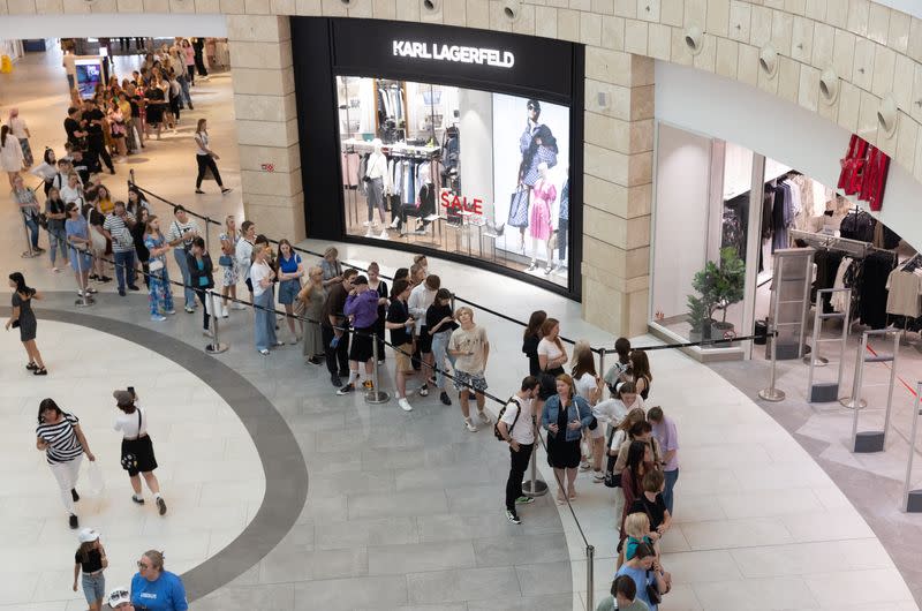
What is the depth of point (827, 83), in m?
10.719
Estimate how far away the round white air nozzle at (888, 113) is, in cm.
968.8
